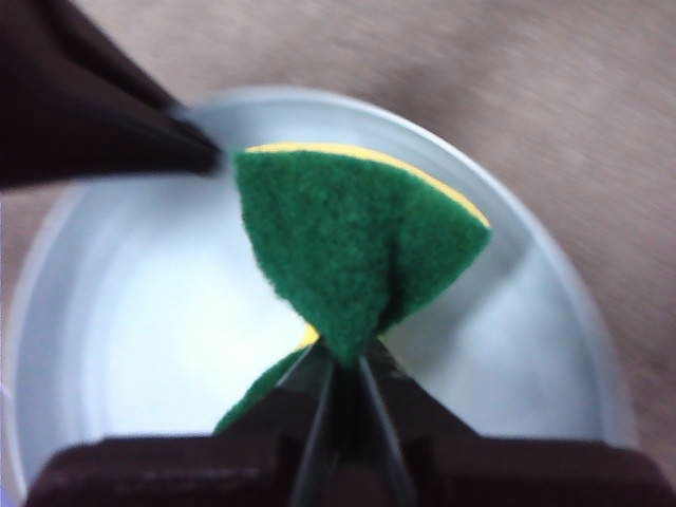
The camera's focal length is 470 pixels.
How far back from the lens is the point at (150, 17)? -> roughly 41.7 cm
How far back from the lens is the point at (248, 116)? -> roughly 22.1 cm
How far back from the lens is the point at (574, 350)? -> roughly 22.6 cm
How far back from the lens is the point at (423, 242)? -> roughly 12.3 cm
